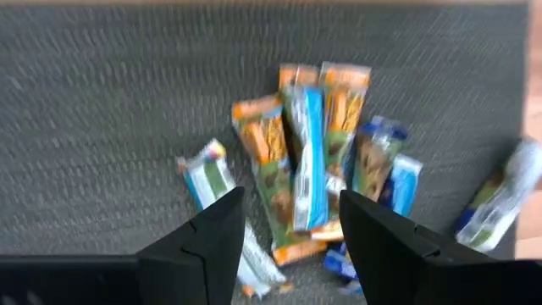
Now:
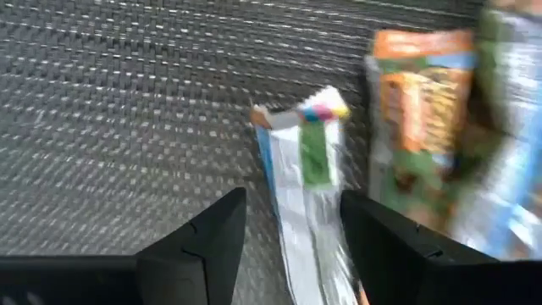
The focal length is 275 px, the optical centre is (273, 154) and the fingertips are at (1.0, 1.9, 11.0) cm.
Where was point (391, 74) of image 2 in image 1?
[246, 126]
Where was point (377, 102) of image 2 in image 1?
[243, 143]
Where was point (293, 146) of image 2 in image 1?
[205, 177]
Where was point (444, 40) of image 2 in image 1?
[264, 103]
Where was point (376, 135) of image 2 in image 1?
[251, 159]
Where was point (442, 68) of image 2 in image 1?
[268, 118]
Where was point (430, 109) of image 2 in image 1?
[267, 141]
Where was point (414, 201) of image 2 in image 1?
[275, 190]
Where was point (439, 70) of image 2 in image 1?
[267, 120]
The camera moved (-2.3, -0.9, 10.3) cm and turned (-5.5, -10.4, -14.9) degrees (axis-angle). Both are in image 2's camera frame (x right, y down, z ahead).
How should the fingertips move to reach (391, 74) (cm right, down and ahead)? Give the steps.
Match in image 1: (246, 126)
Lens distortion: small
Corrected for the turn = (246, 126) rotated by (5.5, 10.4, 14.9) degrees = (307, 100)
Disparity in x = 307 - 391 = -84 px
Pixels from centre = 307 - 273 = 34 px
Depth = (focal length * move right - pixels from centre * move ahead) / disparity = (275 * (-2.3) - 34 * 10.3) / (-84) = (-632.5 - 350.2) / (-84) = -982.7 / (-84) = 11.7 cm
Right of the camera = (x - centre x) * depth / focal length = (391 - 273) * 11.7 / 275 = 5.0 cm
Down from the camera = (y - centre y) * depth / focal length = (74 - 154) * 11.7 / 275 = -3.4 cm
Offset = (right, down, depth) - fingertips = (5.0, -3.4, 11.7) - (1.0, 1.9, 11.0) = (4.0, -5.3, 0.7) cm
Would the fingertips close on that exact spot? no
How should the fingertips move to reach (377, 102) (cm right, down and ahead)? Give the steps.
Match in image 1: (243, 143)
Lens distortion: small
Corrected for the turn = (243, 143) rotated by (5.5, 10.4, 14.9) degrees = (300, 116)
Disparity in x = 300 - 377 = -77 px
Pixels from centre = 300 - 273 = 27 px
Depth = (focal length * move right - pixels from centre * move ahead) / disparity = (275 * (-2.3) - 27 * 10.3) / (-77) = (-632.5 - 278.1) / (-77) = -910.6 / (-77) = 11.8 cm
Right of the camera = (x - centre x) * depth / focal length = (377 - 273) * 11.8 / 275 = 4.5 cm
Down from the camera = (y - centre y) * depth / focal length = (102 - 154) * 11.8 / 275 = -2.2 cm
Offset = (right, down, depth) - fingertips = (4.5, -2.2, 11.8) - (1.0, 1.9, 11.0) = (3.5, -4.1, 0.8) cm
Would the fingertips close on that exact spot? no
